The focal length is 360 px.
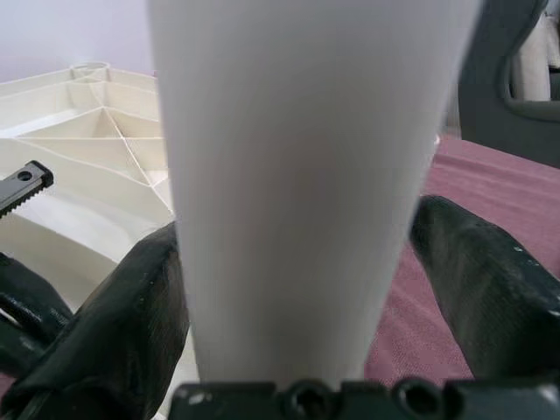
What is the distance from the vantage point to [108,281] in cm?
6.8

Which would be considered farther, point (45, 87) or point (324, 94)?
point (45, 87)

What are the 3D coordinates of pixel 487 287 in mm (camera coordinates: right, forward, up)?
(38, 64, -15)

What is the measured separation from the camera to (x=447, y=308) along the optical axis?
77mm

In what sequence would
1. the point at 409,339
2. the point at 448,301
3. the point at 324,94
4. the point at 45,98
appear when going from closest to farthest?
the point at 324,94, the point at 448,301, the point at 409,339, the point at 45,98

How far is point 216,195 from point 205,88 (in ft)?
0.062

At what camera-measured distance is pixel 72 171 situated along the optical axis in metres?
0.251

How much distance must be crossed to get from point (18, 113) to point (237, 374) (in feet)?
1.400

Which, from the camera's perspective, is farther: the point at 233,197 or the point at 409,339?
the point at 409,339

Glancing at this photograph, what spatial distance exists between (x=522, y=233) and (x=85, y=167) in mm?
365

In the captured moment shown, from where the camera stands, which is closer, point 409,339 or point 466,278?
point 466,278

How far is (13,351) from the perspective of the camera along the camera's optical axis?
0.131 m

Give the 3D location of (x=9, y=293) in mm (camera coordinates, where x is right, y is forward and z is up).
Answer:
(-111, 144, -36)

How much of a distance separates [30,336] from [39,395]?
0.108 metres

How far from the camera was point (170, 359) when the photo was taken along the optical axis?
0.069 m

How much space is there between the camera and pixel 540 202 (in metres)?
0.371

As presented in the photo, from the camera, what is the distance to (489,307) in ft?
0.210

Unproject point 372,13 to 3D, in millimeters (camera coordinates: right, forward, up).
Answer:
(14, 55, 30)

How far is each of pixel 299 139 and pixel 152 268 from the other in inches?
1.50

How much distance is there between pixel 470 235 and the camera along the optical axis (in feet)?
0.240

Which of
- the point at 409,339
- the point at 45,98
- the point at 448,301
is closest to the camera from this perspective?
the point at 448,301

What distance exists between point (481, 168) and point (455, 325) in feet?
1.366

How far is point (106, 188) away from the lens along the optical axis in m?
0.243
